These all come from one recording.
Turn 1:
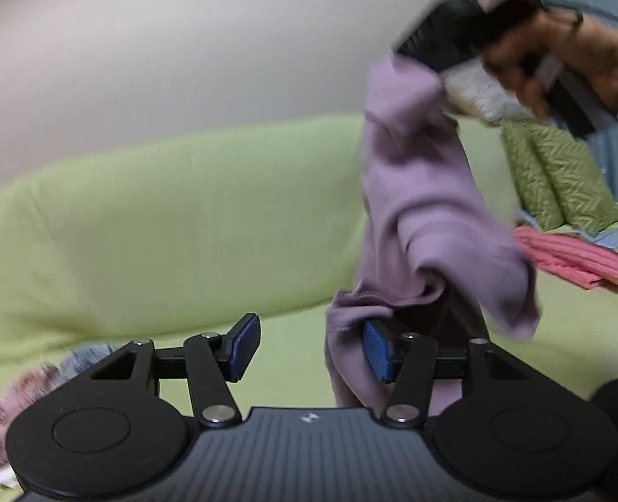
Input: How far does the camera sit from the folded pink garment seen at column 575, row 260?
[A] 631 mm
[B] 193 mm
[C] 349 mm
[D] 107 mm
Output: A
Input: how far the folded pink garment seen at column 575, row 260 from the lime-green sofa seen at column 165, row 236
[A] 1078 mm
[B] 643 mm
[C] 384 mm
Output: A
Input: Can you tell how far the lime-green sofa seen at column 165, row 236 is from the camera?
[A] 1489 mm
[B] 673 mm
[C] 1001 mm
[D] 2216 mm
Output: B
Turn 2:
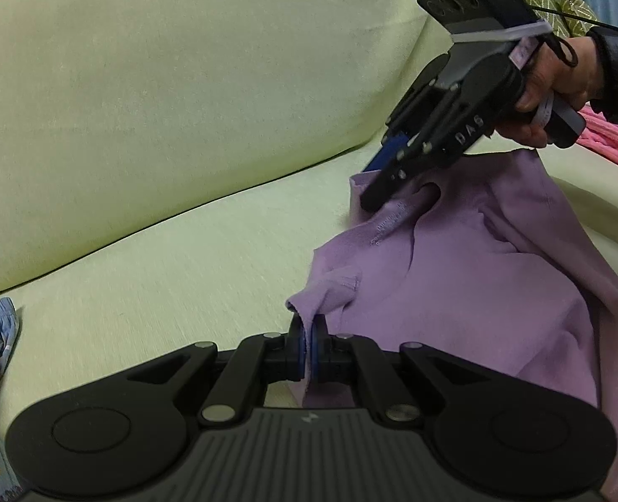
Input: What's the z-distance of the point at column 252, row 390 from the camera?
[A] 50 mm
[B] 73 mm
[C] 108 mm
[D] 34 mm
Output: B
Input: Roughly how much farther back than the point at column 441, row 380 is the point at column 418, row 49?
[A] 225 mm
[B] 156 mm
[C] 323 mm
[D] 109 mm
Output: C
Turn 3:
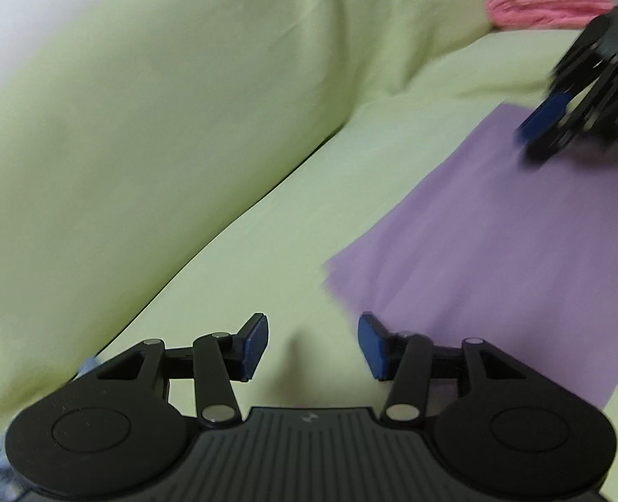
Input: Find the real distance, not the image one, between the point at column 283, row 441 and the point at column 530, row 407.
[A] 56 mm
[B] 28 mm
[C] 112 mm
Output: A
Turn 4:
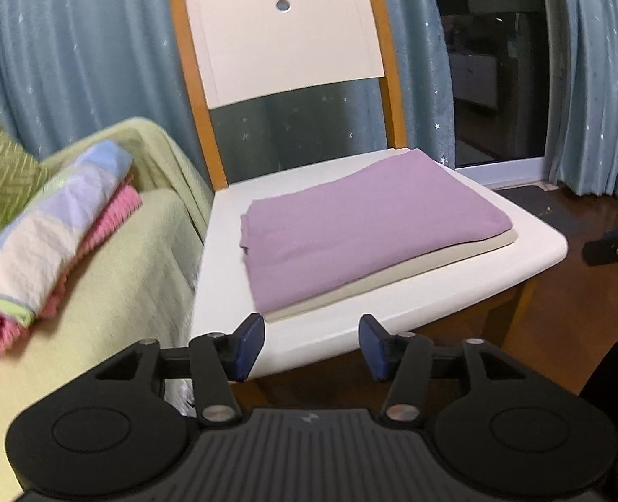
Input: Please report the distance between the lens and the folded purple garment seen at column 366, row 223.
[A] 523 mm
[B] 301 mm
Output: B
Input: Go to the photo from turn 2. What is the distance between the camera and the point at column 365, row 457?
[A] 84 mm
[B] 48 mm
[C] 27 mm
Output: B
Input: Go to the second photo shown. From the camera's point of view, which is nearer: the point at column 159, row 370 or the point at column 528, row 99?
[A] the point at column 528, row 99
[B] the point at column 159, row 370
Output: B
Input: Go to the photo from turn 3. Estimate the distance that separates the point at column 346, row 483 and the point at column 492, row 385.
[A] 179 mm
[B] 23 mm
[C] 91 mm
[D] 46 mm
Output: D
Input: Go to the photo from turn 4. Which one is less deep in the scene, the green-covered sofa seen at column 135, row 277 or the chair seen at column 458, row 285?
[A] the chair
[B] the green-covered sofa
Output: A
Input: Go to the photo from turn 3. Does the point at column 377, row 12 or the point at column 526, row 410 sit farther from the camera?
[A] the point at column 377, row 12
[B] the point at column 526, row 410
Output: A
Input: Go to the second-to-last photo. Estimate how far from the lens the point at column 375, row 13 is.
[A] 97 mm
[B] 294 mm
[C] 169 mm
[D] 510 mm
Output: D
